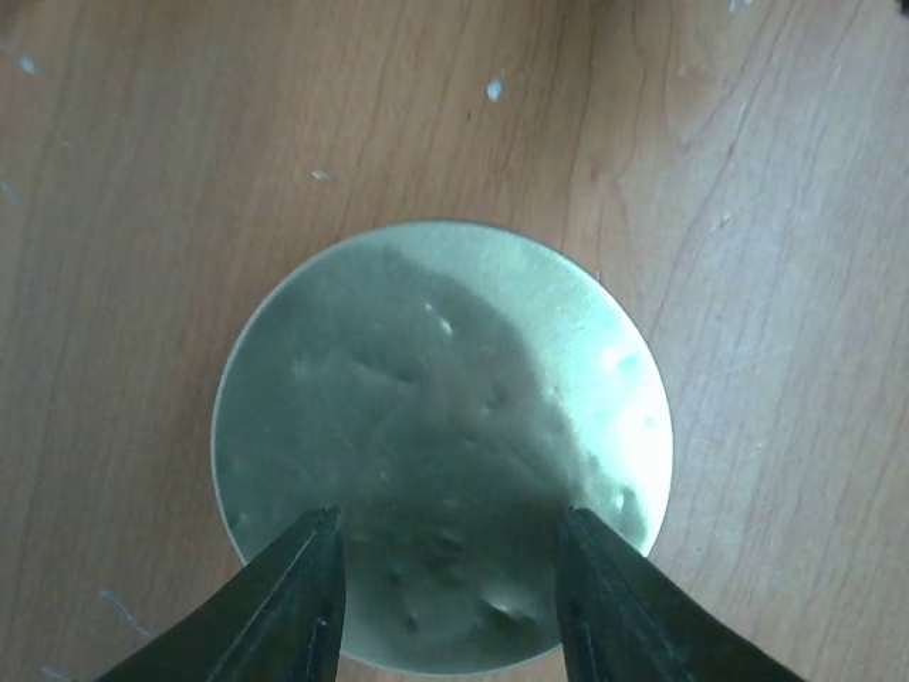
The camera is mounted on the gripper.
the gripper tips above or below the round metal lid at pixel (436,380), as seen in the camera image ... Below.
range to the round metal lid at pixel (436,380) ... 9.7cm.
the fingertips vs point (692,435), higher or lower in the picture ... Lower.
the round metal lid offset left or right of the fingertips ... Left 0.3cm.
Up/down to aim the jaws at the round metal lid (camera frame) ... Up.
